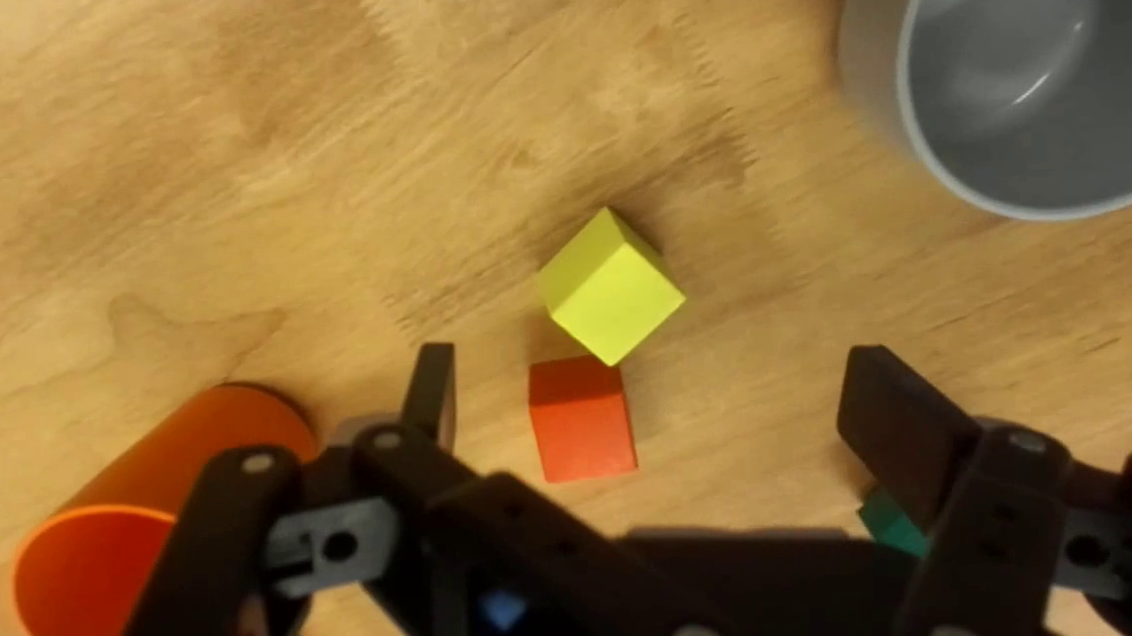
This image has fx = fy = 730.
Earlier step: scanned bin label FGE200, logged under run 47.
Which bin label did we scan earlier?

The bin label scanned was FGE200.

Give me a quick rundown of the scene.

A dark gripper reaches in from the bottom over a wooden surface. A yellow block and a red block sit near the middle, with a gray container at top right and an orange cup at lower left. Part of a green object shows by the right finger.

Can you tell how far the orange-red cube at (584,431) is from the camera? Answer in centimetres. Tell me briefly.

Depth: 24.5 cm.

What depth does the camera see the yellow cube at (616,302) at? Answer in centimetres. Tell me briefly.

Roughly 22.2 cm from the viewpoint.

How wide is the orange-red cube at (584,431), so I know how far to open the claw? Answer in centimetres. Tell me briefly.

Just about 3.2 cm.

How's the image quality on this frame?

It's bright enough to make everything out, but a bit soft overall.

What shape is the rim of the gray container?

Round

